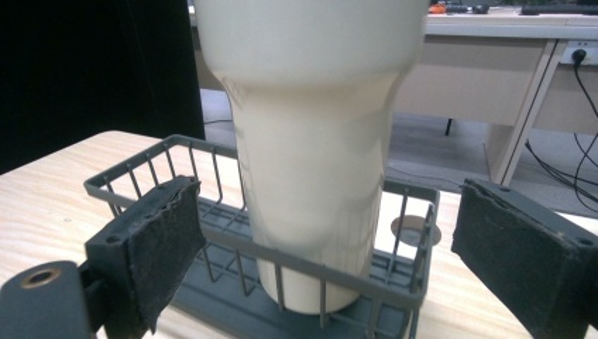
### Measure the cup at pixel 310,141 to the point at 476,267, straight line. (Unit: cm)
about 7.0cm

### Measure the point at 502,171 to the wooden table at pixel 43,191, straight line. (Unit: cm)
about 166.7cm

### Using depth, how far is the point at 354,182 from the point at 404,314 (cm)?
about 13.5cm

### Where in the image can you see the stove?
not in this picture

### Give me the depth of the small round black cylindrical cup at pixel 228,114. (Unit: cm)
not in this picture

